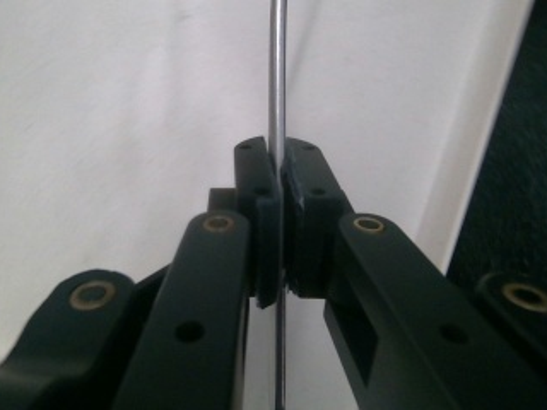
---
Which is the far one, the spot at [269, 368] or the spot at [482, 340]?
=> The spot at [269, 368]
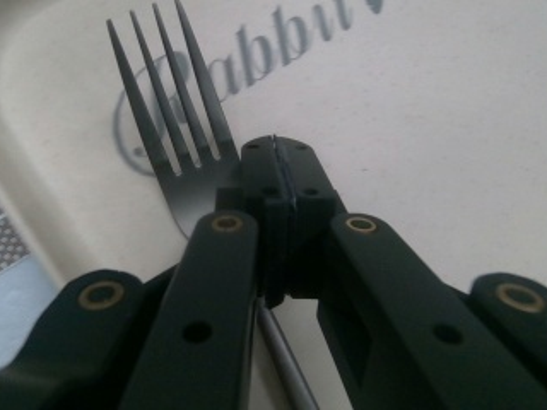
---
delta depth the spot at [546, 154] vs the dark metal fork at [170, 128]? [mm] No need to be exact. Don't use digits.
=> Thirty-one millimetres
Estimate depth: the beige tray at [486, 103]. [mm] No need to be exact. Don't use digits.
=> One hundred twenty-nine millimetres
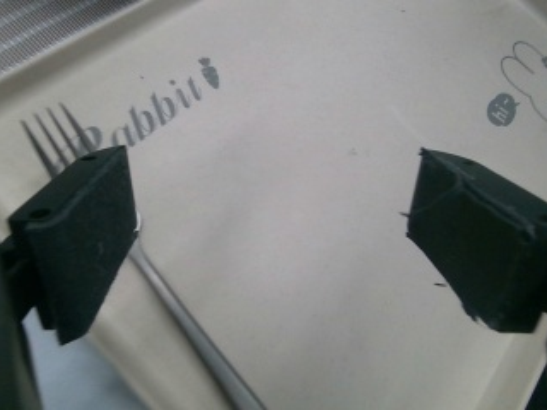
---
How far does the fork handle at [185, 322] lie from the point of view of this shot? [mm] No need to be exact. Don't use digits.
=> One hundred fifty-two millimetres
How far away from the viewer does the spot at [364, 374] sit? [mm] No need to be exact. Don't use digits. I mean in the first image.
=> Seventy-four millimetres
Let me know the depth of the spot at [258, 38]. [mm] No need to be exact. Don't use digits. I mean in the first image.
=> One hundred fifty-three millimetres
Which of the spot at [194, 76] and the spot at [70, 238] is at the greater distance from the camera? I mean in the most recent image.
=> The spot at [194, 76]
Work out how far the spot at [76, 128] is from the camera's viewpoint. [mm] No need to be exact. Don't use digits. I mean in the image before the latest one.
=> Ninety-eight millimetres
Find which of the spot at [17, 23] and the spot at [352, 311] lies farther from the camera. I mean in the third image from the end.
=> The spot at [17, 23]
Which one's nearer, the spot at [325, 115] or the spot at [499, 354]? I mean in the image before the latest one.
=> The spot at [499, 354]
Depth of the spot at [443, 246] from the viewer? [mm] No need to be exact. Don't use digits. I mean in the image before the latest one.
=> One hundred twenty-two millimetres
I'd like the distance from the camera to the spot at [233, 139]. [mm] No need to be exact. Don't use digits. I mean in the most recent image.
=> One hundred eighty-eight millimetres
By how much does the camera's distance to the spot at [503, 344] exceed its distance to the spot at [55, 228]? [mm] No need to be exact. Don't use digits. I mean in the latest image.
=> One hundred twenty-six millimetres
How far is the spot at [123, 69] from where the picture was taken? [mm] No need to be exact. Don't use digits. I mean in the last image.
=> One hundred eighty-three millimetres
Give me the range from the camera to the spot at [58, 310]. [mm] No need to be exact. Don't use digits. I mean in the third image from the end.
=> Fifty-eight millimetres
